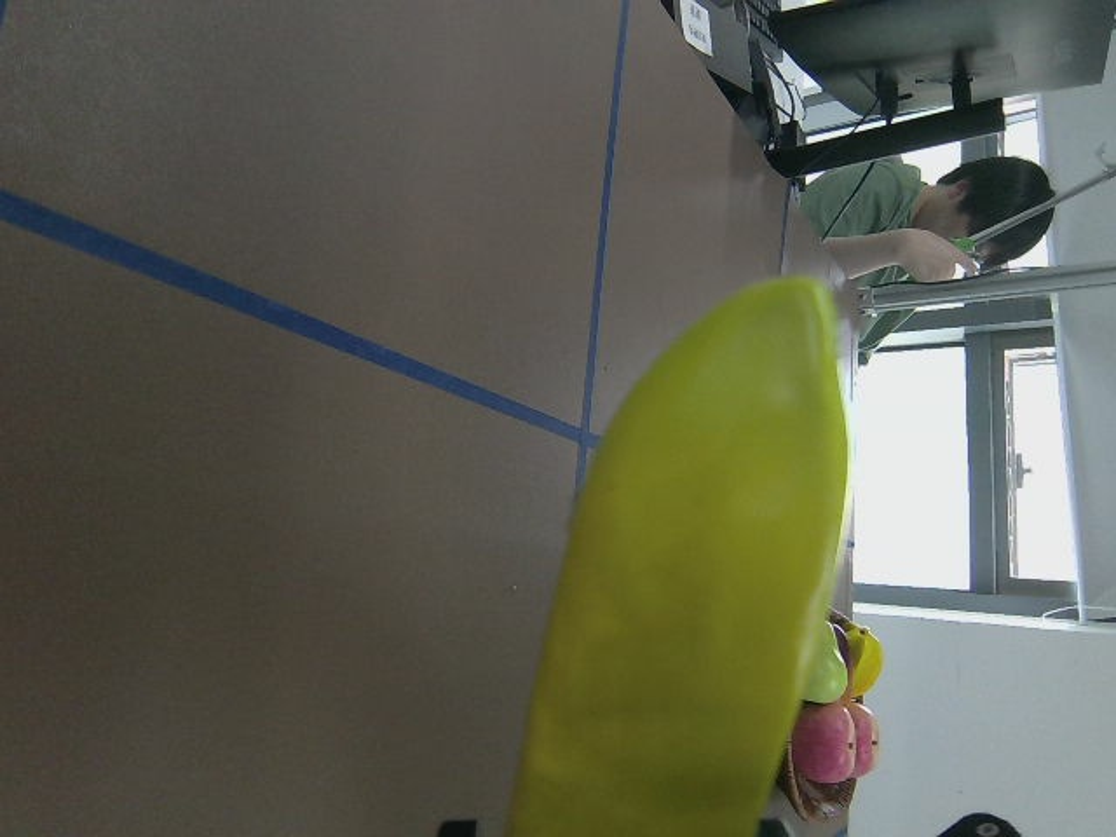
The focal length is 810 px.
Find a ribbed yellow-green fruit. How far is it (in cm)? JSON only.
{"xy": [691, 600], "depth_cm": 12.5}
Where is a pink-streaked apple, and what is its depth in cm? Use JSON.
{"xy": [823, 740], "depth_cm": 84.4}
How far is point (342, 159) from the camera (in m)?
0.391
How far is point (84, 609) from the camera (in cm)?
28.4
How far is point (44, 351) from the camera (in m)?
0.276
